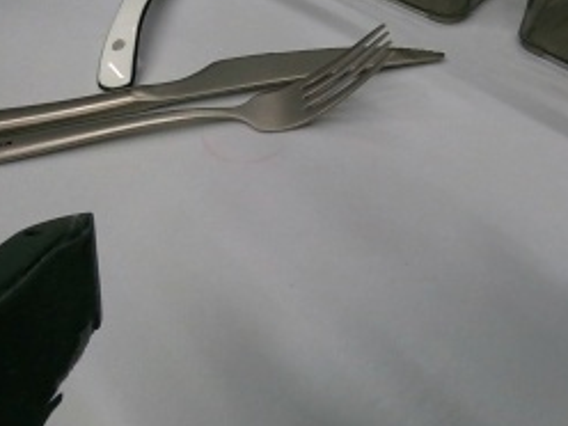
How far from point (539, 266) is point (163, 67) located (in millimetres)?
169

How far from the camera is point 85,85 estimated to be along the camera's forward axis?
0.220 metres

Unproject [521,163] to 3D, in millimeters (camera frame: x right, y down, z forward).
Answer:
(80, -17, 167)

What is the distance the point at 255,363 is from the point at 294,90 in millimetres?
105

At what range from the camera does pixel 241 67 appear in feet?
0.679

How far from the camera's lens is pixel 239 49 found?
22.0 cm

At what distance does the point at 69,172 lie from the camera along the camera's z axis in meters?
0.192

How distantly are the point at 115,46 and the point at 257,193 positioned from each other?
0.103 m

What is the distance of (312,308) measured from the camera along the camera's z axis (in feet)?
0.488

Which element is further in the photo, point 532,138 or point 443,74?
point 443,74

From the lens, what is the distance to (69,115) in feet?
0.666

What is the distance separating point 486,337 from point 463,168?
0.059m

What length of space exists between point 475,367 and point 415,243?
4.0cm

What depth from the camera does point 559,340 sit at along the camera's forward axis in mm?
134

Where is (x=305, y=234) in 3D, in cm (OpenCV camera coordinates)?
(0.7, 0.7, 16.3)

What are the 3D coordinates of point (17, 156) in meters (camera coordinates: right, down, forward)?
(-0.106, -0.022, 0.197)

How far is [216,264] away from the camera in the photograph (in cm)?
16.1

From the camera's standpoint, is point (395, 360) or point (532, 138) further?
point (532, 138)

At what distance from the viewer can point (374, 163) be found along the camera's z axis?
17.5 centimetres

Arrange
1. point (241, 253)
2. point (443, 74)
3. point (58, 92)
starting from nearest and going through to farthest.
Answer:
point (241, 253)
point (443, 74)
point (58, 92)

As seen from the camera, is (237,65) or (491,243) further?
(237,65)

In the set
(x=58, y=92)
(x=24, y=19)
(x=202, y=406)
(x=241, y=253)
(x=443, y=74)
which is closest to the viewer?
(x=202, y=406)

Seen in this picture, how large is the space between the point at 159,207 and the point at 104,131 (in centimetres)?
4.4
